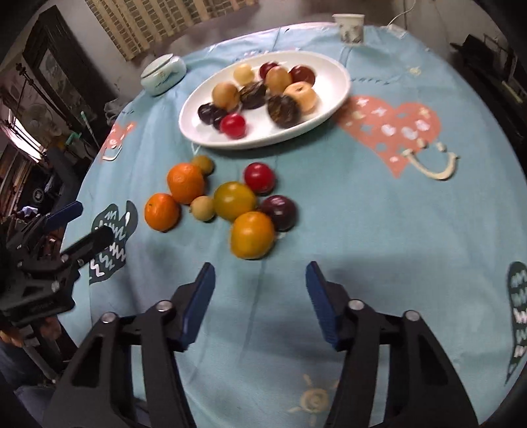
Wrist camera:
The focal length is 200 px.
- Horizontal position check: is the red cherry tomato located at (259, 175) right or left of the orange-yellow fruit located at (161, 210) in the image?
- Right.
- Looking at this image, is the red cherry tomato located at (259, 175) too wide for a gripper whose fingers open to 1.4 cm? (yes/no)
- Yes.
